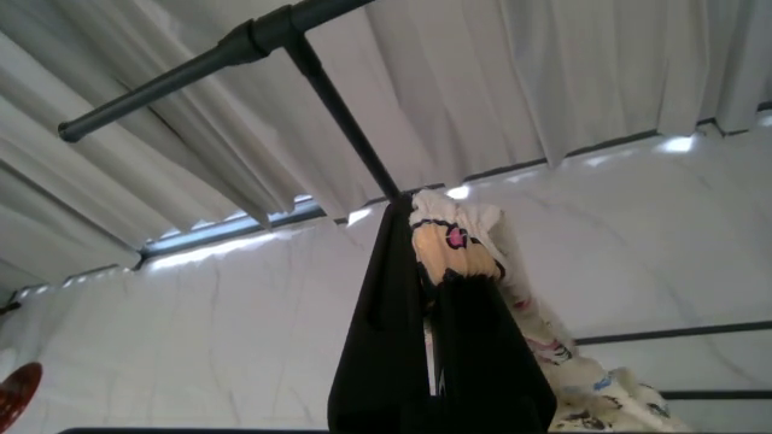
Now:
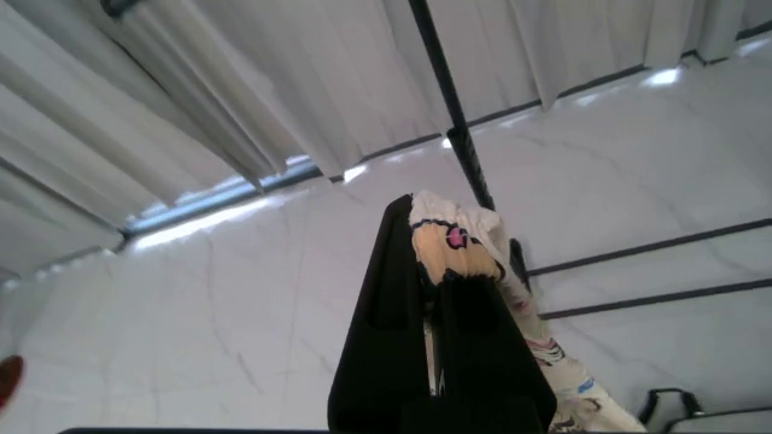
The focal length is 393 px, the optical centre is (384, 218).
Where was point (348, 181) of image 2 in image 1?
[351, 223]
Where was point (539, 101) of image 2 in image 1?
[545, 160]
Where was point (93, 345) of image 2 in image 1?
[103, 362]
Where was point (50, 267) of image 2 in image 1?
[76, 278]
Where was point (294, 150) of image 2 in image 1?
[300, 191]
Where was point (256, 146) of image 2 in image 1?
[263, 186]
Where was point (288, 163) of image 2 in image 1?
[297, 201]
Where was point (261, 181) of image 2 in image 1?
[269, 216]
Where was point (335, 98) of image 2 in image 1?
[340, 146]
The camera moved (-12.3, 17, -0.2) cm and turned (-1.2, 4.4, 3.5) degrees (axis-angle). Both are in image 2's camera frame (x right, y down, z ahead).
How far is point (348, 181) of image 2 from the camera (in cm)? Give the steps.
Match in image 1: (351, 223)
Lens distortion: small
Without the rotation = (351, 223) rotated by (1.2, -4.4, -3.5) degrees = (320, 218)
Parallax in y = 218 − 181 = 37 px
Pixels from centre = 218 − 218 = 0 px
Depth = (focal length × move down − pixels from centre × move ahead) / parallax = (393 × 17 − 0 × (-0.2)) / 37 = (6681 − 0) / 37 = 6681 / 37 = 180.6 cm
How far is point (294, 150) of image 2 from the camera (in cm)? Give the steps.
Match in image 1: (300, 191)
Lens distortion: small
Without the rotation = (300, 191) rotated by (1.2, -4.4, -3.5) degrees = (266, 188)
Parallax in y = 188 − 150 = 38 px
Pixels from centre = 188 − 218 = -30 px
Depth = (focal length × move down − pixels from centre × move ahead) / parallax = (393 × 17 − (-30) × (-0.2)) / 38 = (6681 − 6) / 38 = 6675 / 38 = 175.7 cm
